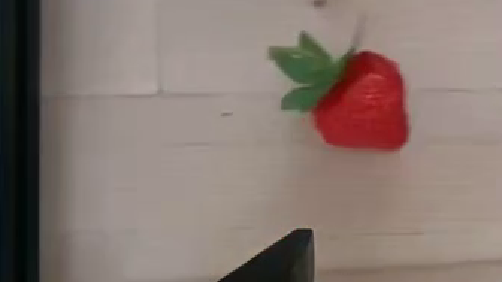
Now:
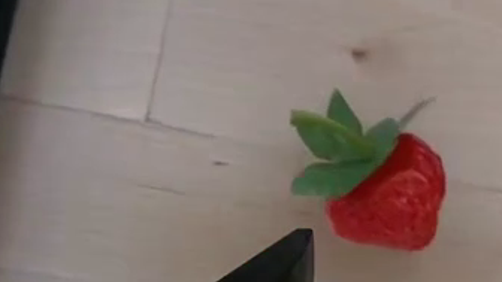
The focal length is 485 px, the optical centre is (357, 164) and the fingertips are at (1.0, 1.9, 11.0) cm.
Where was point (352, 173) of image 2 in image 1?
[325, 86]
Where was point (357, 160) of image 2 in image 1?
[330, 79]
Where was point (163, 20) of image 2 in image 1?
[156, 9]
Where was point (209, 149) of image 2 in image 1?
[216, 105]
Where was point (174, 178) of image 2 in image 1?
[192, 133]
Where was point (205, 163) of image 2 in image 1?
[214, 116]
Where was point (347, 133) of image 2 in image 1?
[318, 60]
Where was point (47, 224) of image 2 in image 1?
[99, 190]
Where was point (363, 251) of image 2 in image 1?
[349, 153]
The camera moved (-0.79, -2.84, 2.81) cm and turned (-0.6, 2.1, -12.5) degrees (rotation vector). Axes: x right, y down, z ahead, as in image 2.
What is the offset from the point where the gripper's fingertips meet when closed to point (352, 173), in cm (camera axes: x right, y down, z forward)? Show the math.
In image 1: (325, 86)
Lens distortion: small
Corrected for the turn = (325, 86) rotated by (0.6, -2.1, 12.5) degrees = (325, 74)
Disparity in y = 74 − 173 = -99 px
Pixels from centre = 74 − 164 = -90 px
Depth = (focal length × move down − pixels from centre × move ahead) ÷ disparity = (485 × (-2.84) − (-90) × 2.81) ÷ (-99) = (-1377.4 − (-252.9)) ÷ (-99) = -1124.5 ÷ (-99) = 11.4 cm
Right of the camera = (x − centre x) × depth ÷ focal length = (352 − 357) × 11.4 ÷ 485 = -0.1 cm
Down from the camera = (y − centre y) × depth ÷ focal length = (173 − 164) × 11.4 ÷ 485 = 0.2 cm
Offset = (right, down, depth) − fingertips = (-0.1, 0.2, 11.4) − (1.0, 1.9, 11.0) = (-1.1, -1.7, 0.4) cm
Between the fingers? maybe
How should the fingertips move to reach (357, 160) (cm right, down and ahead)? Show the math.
In image 1: (330, 79)
Lens distortion: small
Corrected for the turn = (330, 79) rotated by (0.6, -2.1, 12.5) degrees = (332, 68)
Disparity in y = 68 − 160 = -92 px
Pixels from centre = 68 − 164 = -96 px
Depth = (focal length × move down − pixels from centre × move ahead) ÷ disparity = (485 × (-2.84) − (-96) × 2.81) ÷ (-92) = (-1377.4 − (-269.76)) ÷ (-92) = -1107.64 ÷ (-92) = 12.0 cm
Right of the camera = (x − centre x) × depth ÷ focal length = (357 − 357) × 12.0 ÷ 485 = 0.0 cm
Down from the camera = (y − centre y) × depth ÷ focal length = (160 − 164) × 12.0 ÷ 485 = -0.1 cm
Offset = (right, down, depth) − fingertips = (0.0, -0.1, 12.0) − (1.0, 1.9, 11.0) = (-1.0, -2.0, 1.0) cm
Between the fingers? no
